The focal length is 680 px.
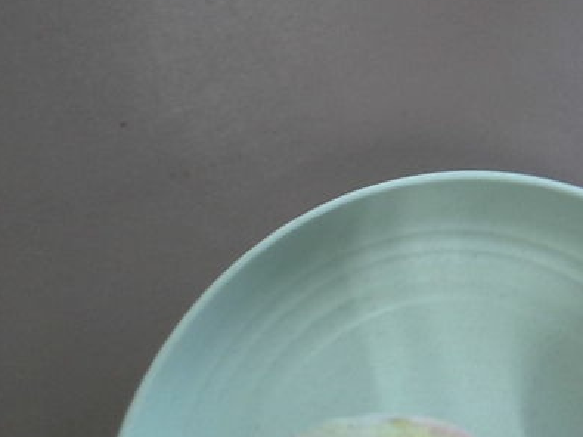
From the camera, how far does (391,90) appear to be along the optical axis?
0.818 feet

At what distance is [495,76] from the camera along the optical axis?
253 mm

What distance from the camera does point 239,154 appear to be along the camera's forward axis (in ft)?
0.80

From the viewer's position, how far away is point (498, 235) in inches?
8.88

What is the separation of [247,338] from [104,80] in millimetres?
105

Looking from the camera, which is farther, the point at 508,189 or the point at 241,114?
the point at 241,114

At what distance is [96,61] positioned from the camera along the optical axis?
0.24m

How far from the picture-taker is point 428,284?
0.746 feet

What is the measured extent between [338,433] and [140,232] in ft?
0.37

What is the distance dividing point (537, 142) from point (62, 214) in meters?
0.17

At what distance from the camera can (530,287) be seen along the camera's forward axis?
0.747 ft

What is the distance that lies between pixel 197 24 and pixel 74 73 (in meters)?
0.05

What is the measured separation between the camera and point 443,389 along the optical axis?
0.742 ft

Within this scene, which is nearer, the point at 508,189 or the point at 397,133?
the point at 508,189

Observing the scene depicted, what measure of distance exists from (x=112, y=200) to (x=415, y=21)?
0.421 ft

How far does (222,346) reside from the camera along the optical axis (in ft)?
0.69

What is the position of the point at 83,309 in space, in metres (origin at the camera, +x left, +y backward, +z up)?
(0.070, -0.231, -0.031)

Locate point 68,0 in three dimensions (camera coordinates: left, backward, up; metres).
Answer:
(0.080, -0.246, 0.078)

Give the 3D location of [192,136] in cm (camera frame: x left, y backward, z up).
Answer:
(3.5, -24.2, 2.9)

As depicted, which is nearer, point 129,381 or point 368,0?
point 129,381

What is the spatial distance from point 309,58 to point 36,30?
0.321 ft
